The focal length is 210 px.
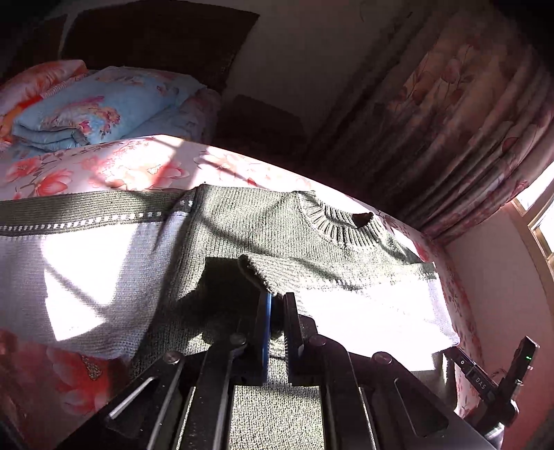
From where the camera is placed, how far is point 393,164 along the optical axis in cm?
73.5

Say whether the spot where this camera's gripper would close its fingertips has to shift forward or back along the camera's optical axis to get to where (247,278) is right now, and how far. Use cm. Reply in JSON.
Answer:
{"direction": "forward", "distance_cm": 2.3}

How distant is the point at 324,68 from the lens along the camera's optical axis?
104.4 cm

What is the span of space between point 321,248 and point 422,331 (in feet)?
0.592

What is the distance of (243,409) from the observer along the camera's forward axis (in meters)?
0.108

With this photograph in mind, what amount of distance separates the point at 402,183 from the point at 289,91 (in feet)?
3.406

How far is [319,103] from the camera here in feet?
4.112

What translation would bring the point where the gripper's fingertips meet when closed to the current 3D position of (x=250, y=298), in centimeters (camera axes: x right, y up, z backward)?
(-1.7, -0.7, -1.9)

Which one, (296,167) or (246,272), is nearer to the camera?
(246,272)

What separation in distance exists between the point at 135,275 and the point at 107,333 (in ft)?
0.161

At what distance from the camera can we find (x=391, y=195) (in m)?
0.721

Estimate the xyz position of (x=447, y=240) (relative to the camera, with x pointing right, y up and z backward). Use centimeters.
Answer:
(52.4, 0.3, -49.3)

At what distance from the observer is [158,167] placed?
8.49 inches

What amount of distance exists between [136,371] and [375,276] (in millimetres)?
254

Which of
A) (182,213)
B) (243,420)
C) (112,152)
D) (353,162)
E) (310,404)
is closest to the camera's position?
(243,420)

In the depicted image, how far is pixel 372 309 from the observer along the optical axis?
202mm

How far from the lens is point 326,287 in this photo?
7.59 inches

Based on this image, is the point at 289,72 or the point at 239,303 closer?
the point at 239,303

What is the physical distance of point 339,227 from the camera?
10.69 inches

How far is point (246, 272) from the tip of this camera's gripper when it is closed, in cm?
3.3

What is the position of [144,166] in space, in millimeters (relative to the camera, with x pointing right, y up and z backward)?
(-156, 89, -208)

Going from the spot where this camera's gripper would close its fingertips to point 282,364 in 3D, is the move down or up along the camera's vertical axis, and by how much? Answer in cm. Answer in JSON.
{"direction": "down", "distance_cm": 5.7}

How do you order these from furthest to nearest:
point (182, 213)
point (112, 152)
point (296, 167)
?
point (296, 167)
point (112, 152)
point (182, 213)

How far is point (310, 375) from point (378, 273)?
0.208 metres

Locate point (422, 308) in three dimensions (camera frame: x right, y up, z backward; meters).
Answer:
(0.211, -0.097, -0.240)

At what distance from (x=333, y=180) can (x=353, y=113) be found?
443 millimetres

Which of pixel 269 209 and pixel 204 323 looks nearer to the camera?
pixel 204 323
